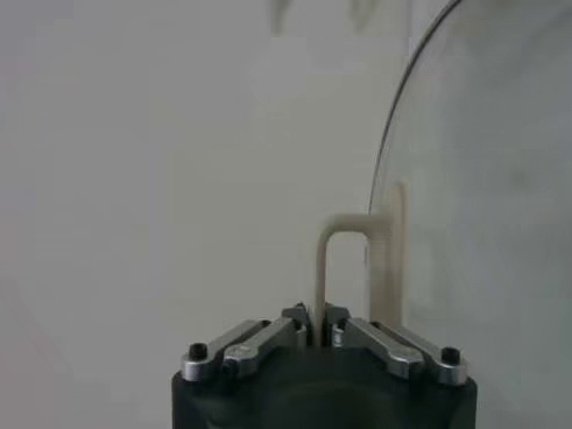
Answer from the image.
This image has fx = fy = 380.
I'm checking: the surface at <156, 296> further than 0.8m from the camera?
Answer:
No
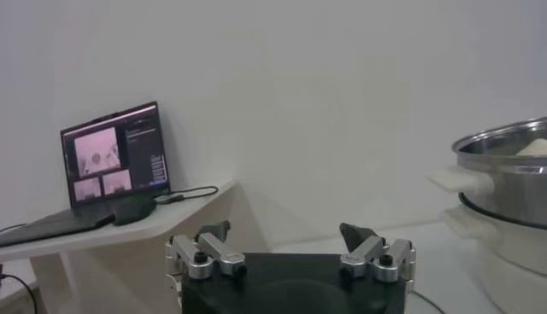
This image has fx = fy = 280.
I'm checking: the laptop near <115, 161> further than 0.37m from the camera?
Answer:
Yes
